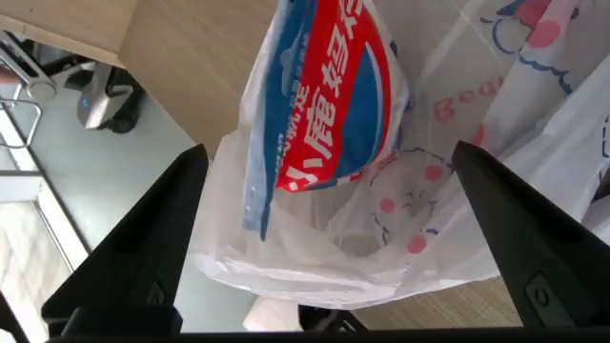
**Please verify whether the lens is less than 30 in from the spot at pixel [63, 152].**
No.

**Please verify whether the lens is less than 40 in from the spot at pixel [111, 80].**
No.

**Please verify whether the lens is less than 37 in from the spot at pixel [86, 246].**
No.

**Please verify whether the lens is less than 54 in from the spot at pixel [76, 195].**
No.

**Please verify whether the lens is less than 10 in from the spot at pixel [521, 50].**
Yes.

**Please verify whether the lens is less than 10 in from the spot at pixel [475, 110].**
Yes.

